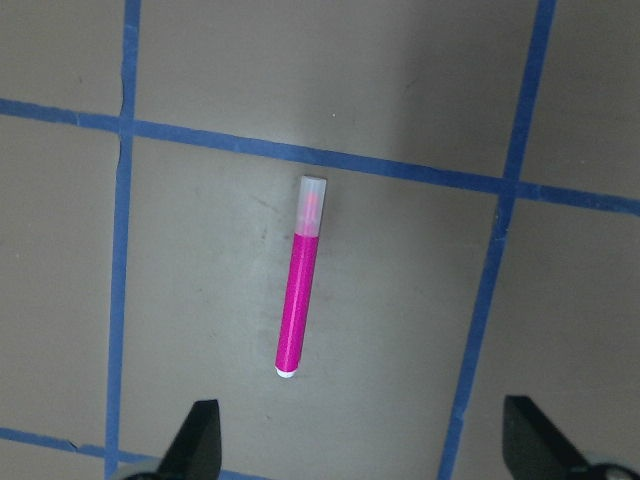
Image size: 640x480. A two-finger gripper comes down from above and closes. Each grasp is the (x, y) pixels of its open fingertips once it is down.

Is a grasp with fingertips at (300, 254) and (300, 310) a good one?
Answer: No

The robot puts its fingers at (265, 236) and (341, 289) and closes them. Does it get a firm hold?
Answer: Yes

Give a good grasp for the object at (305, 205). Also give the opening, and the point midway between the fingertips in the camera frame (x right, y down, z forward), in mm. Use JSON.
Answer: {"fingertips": [[271, 277], [329, 287]], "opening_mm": 37, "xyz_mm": [-14, 26, 296]}

